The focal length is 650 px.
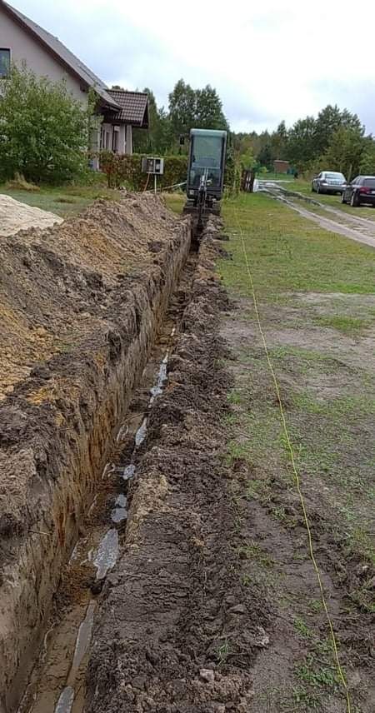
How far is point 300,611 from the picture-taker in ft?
11.0

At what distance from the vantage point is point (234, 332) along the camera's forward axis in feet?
27.0

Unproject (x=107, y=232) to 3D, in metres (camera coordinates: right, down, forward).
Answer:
(-1.50, -2.31, 12.08)

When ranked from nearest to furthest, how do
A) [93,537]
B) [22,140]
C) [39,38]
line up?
[93,537]
[22,140]
[39,38]

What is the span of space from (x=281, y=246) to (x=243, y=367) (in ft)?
32.3

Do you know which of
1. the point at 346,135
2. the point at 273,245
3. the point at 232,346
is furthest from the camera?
the point at 346,135

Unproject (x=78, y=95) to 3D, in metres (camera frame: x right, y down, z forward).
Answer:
(-4.42, -10.63, 26.38)

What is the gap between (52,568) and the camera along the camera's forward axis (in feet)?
14.6

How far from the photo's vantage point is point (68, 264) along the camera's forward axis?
9172 millimetres

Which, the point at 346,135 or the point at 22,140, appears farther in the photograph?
the point at 346,135

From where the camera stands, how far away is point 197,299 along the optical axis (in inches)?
380

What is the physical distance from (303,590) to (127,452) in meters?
3.31

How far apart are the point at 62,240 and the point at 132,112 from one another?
24.5m

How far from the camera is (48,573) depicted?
434 cm

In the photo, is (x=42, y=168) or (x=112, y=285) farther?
(x=42, y=168)

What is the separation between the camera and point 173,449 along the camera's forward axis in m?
5.02

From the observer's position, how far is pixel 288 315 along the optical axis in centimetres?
928

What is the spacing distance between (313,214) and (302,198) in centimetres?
863

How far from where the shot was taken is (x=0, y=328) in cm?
649

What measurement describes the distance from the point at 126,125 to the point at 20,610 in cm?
3227

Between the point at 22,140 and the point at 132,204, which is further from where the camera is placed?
the point at 22,140

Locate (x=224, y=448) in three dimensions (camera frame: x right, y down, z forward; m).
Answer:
(0.29, 0.71, 5.02)

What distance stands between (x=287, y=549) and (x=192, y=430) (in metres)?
1.60
